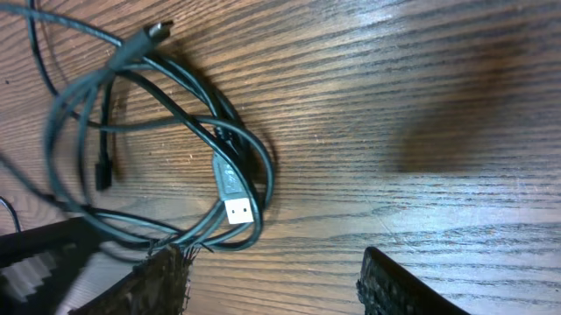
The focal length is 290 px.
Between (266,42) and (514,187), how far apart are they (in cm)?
10.6

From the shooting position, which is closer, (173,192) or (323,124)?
(323,124)

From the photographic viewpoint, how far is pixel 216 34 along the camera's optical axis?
0.415 feet

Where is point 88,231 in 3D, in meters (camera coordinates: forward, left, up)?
(0.172, 0.116, -0.046)

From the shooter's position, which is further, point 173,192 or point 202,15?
point 173,192

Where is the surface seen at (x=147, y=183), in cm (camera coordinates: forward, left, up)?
(19.9, 9.1, -1.9)

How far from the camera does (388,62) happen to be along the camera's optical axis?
0.100 meters

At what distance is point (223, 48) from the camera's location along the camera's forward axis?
0.420ft

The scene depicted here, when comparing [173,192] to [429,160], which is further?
[173,192]

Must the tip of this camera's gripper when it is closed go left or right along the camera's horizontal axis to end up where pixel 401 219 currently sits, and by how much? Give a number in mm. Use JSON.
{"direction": "right", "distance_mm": 53}

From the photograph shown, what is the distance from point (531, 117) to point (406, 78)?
0.128ft

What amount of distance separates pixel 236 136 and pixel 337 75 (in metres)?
0.057

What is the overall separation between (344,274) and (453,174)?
77 millimetres

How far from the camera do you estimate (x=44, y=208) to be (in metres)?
0.317

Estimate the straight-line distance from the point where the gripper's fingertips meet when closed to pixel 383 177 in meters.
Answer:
0.056

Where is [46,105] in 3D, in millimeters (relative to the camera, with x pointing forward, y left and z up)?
(222, 183, 40)

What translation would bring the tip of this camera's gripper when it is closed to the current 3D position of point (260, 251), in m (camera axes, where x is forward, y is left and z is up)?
(0.078, 0.010, -0.023)

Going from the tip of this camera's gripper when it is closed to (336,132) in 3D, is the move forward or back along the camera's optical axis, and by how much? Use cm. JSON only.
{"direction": "forward", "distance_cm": 2.4}

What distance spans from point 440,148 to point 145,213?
0.666ft

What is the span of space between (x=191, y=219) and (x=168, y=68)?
0.101 metres

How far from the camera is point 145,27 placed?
13.1 centimetres

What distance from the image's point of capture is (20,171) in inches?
11.94

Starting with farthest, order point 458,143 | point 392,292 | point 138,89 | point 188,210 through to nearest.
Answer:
point 188,210 > point 138,89 > point 458,143 > point 392,292

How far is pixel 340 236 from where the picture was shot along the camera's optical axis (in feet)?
0.461

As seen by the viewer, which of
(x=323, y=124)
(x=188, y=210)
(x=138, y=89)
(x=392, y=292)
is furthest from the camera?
(x=188, y=210)

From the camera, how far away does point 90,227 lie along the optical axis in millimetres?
174

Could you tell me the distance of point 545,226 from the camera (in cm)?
9.8
